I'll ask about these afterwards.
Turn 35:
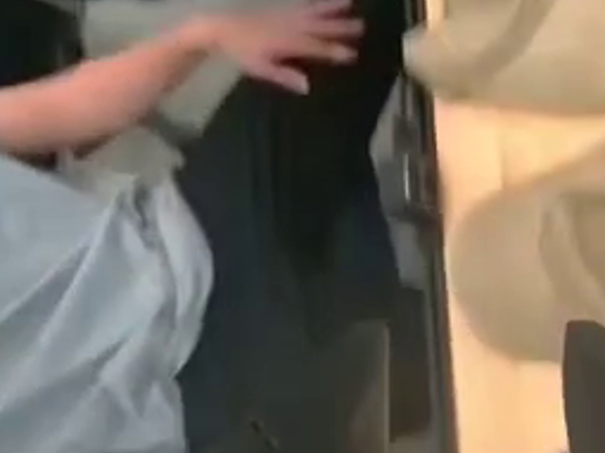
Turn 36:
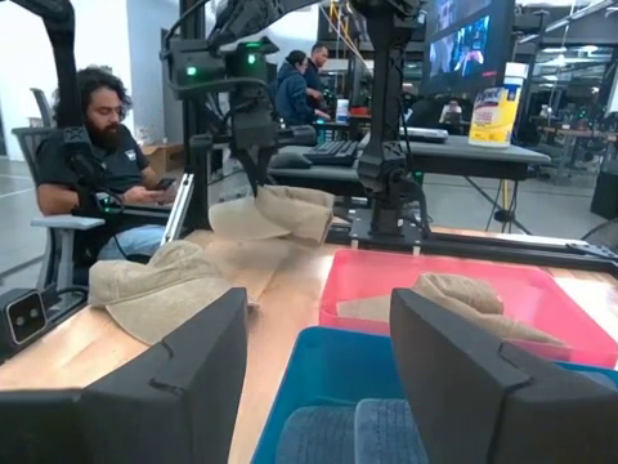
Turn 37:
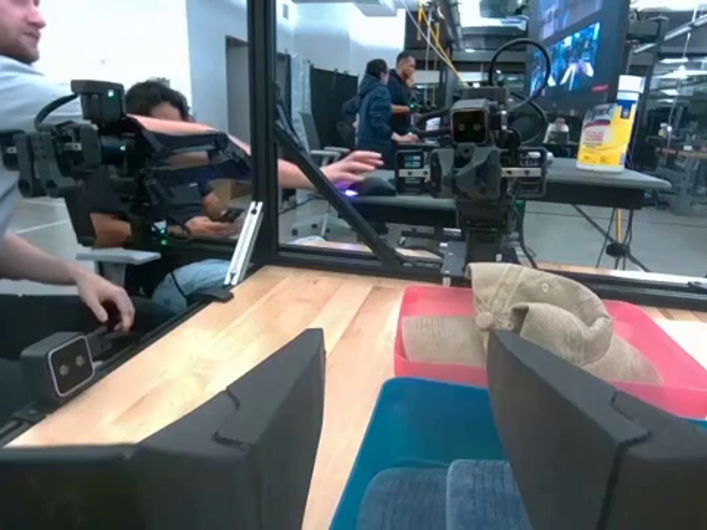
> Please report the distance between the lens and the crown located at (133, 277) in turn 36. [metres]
about 0.482 m
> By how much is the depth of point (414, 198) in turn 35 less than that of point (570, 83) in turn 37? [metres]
0.525 m
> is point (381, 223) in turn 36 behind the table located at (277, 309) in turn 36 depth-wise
yes
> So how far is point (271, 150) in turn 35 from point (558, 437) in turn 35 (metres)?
about 0.626 m
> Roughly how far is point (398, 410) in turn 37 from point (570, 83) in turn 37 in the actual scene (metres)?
about 1.061 m
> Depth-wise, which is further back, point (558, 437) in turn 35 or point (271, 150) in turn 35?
point (271, 150) in turn 35
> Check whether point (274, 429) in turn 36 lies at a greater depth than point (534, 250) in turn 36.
no
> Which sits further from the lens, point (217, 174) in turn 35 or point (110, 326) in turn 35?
point (217, 174) in turn 35
